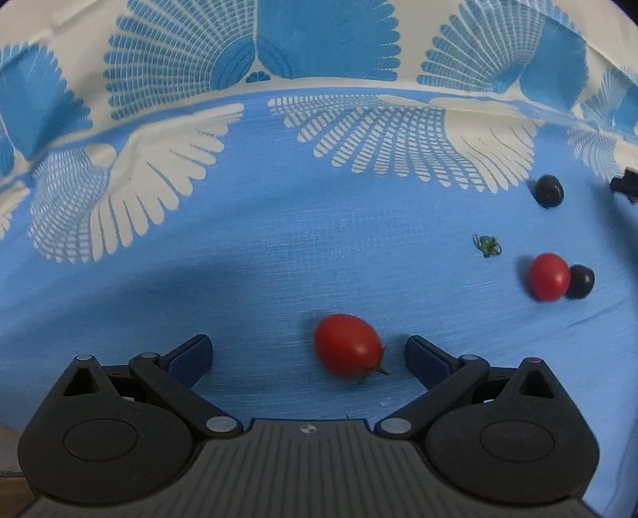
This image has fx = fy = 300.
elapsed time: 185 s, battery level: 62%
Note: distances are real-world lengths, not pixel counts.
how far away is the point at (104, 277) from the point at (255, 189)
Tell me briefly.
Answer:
Around 12.5 cm.
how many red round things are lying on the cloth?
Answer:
two of them
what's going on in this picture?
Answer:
a black two-fingered gripper is over a blue cloth with a white and blue fan-like pattern, with some small red and dark round fruits scattered on it.
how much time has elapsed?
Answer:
185 s have elapsed.
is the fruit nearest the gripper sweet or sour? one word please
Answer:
unknown
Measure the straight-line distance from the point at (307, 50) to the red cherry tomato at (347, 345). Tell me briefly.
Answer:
Roughly 23.6 cm in a straight line.
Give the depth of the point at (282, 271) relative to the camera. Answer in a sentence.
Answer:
It's about 16.7 cm away.
